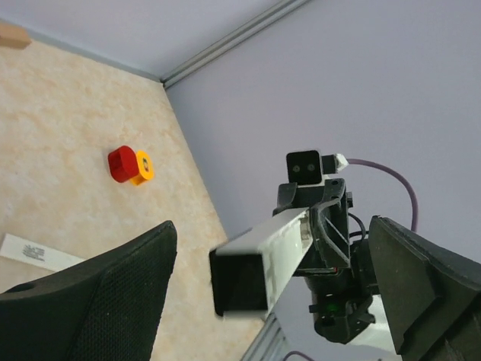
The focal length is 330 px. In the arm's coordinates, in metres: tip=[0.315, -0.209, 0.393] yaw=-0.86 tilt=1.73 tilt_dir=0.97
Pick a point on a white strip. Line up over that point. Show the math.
White strip: pixel (30, 253)
Going straight down, the gripper lands at: (264, 231)
Error right in the image ≈ 0.001 m
Error up in the image ≈ 0.183 m (as if seen from straight overhead; perspective puts the point's pixel below the landing spot)
Image right, in the arm's axes = (cos(yaw), sin(yaw)) = (cos(-0.86), sin(-0.86)) = (0.652, -0.758)
Image up, in the arm's axes = (-sin(yaw), cos(yaw)) = (0.758, 0.652)
Move = error right · image right + error up · image up = 0.001 · (0.652, -0.758) + 0.183 · (0.758, 0.652) = (0.139, 0.119) m
Goal = tip + move = (0.315, -0.209) + (0.139, 0.119) = (0.454, -0.090) m
Length of the move = √(0.139² + 0.119²) = 0.183 m
Lined up before the move (within 0.02 m)? 0.183 ≥ 0.02, so no
